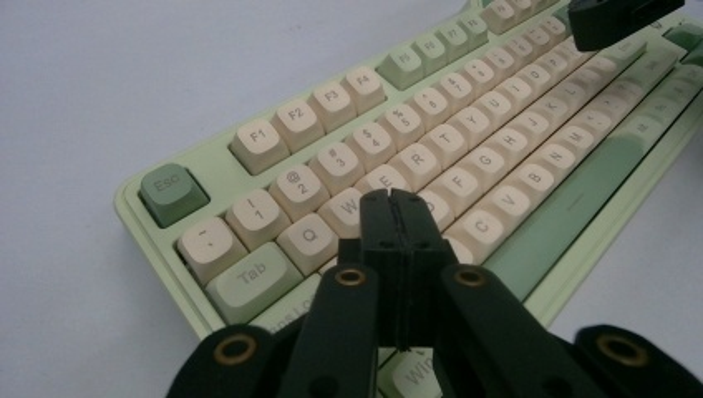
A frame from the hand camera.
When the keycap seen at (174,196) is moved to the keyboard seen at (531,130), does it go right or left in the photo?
right
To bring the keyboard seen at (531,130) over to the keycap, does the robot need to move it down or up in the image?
down
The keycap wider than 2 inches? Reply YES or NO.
NO
